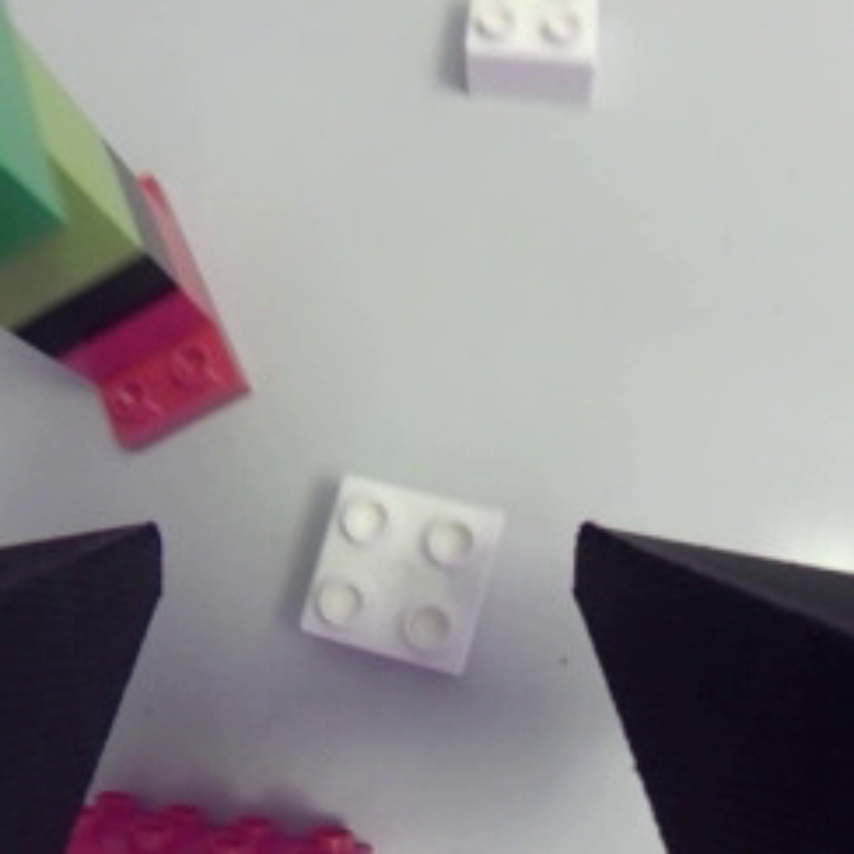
Operator: How wide do my fingers need to spread to hold the white square brick seen at x=397, y=589? Measure in m.
Robot: 0.031 metres
Operator: camera to the white square brick seen at x=397, y=589 distance pls
Measure in m.
Robot: 0.142 metres
